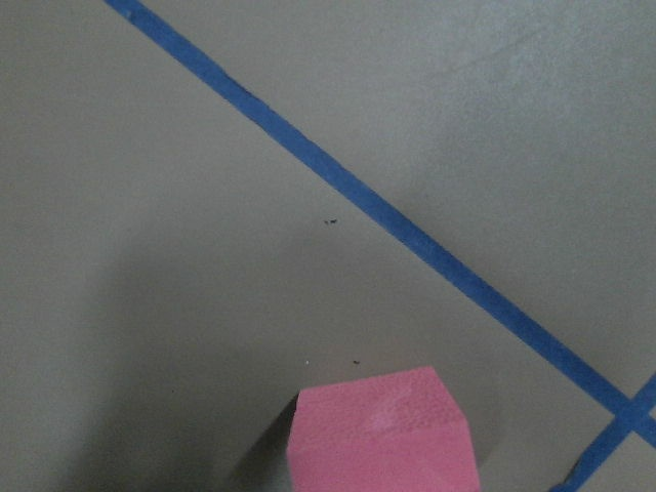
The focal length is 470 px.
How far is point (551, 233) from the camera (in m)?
0.206
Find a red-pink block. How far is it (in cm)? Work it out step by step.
Pixel: (391, 433)
Opposite edges: (292, 429), (467, 429)
Apparent span = 467 - 292 = 175 px
Actual span ≈ 6.2 cm
Depth = focal length * actual span / apparent span = 470 * 6.2 / 175 = 16.7 cm
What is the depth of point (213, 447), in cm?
21.7
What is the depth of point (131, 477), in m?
0.219
